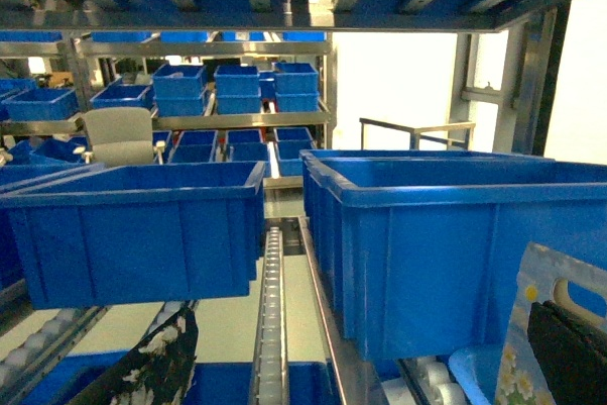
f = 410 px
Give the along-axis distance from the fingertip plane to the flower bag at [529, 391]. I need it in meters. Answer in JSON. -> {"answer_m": 0.115}
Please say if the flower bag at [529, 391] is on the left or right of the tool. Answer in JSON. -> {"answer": "right"}
